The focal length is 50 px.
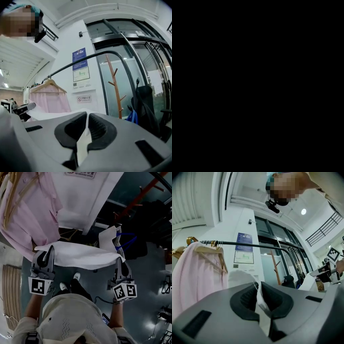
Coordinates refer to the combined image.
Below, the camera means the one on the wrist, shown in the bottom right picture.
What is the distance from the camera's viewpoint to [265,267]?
1284 millimetres

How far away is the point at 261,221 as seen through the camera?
108.50 inches

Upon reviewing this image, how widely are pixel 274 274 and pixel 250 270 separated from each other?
814 millimetres

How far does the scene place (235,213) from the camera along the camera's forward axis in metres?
1.41

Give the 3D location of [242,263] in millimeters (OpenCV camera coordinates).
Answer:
(-226, 77, 734)

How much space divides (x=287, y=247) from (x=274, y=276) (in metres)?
1.66

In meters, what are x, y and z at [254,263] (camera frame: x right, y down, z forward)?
(-0.051, 0.083, 0.805)

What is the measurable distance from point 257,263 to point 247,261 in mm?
171

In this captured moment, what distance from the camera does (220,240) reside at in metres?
0.77

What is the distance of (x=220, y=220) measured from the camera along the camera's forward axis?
3.168 feet

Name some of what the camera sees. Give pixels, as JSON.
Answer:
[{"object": "cloth", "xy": [261, 301]}]

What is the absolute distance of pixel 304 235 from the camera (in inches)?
139.73

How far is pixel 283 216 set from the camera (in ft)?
9.30

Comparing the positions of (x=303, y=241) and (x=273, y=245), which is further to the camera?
(x=303, y=241)

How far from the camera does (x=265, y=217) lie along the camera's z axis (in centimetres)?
271.5

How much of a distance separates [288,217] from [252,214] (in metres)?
3.04

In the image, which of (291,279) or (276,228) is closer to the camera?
(291,279)

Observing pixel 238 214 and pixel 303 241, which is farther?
pixel 303 241
